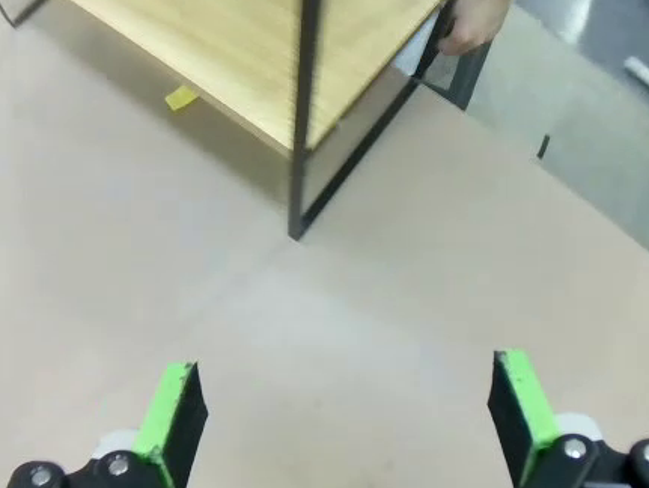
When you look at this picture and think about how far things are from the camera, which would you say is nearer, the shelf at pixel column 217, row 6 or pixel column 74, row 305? The shelf at pixel column 217, row 6.
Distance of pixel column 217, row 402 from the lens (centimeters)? 42.5 cm.
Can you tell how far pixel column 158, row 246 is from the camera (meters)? 0.456 m.
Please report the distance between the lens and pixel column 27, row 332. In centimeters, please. 42.5 cm.
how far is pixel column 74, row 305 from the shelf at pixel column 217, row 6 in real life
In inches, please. 10.9 in.
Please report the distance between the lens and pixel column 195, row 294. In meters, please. 0.447 m.
